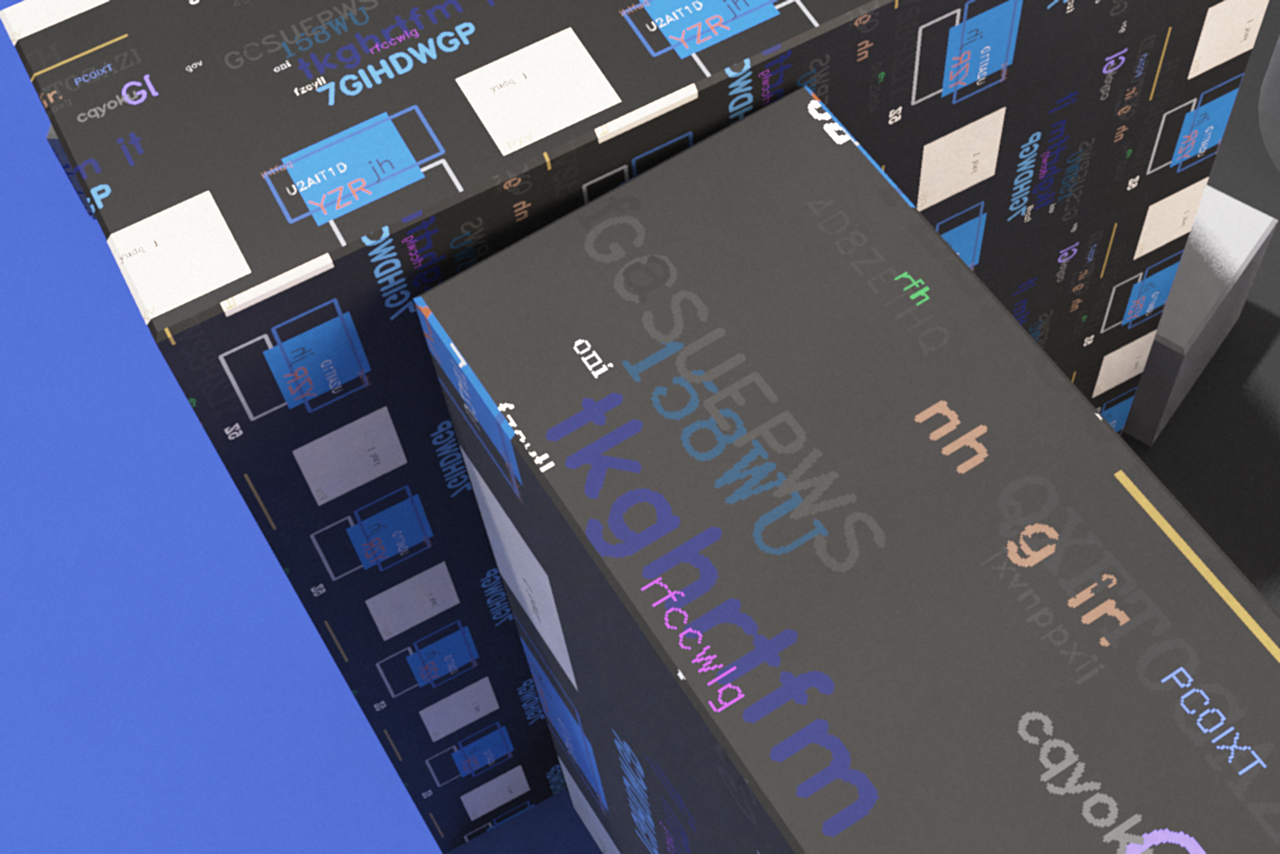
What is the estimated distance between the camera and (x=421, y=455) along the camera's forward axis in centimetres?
26.5

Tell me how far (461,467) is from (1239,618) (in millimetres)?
120

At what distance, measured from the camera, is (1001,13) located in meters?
0.249

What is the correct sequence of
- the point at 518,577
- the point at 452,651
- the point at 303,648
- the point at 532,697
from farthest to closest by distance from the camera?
the point at 303,648 → the point at 532,697 → the point at 452,651 → the point at 518,577

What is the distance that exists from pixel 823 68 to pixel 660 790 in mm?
103

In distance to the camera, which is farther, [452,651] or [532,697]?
[532,697]

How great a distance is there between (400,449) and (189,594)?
196 mm

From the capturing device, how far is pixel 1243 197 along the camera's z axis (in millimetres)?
474

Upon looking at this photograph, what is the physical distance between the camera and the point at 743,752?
7.63 inches

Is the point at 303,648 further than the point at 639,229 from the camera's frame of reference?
Yes

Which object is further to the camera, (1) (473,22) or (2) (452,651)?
(2) (452,651)

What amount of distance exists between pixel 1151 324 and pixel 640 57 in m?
0.167

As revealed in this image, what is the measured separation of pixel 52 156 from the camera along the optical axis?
0.507 metres

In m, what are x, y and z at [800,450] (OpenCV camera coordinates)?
(0.019, 0.003, 0.211)

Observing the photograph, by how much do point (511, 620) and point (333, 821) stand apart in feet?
0.361

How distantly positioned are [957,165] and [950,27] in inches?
1.32

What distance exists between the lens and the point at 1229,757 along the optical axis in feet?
0.624

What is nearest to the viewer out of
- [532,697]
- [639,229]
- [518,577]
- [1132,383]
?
[639,229]

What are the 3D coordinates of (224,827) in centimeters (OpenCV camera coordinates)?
(-9.3, 9.0, 40.9)

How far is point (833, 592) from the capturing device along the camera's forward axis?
0.202m

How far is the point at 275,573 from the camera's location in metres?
0.440

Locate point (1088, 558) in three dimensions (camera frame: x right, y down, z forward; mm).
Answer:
(50, 15, 202)

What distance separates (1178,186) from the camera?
0.318 meters
